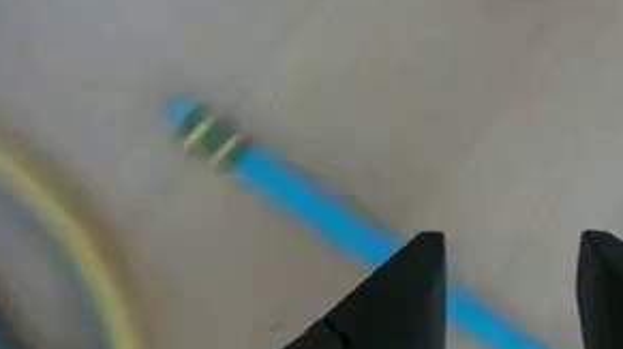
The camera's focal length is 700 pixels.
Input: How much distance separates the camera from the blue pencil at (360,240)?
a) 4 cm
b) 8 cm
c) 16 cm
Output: c
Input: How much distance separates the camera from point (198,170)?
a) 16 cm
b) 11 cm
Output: a
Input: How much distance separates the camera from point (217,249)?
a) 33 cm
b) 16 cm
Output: b
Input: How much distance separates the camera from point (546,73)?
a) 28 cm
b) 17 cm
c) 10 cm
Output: b
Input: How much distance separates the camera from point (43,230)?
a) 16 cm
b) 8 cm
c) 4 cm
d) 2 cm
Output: a
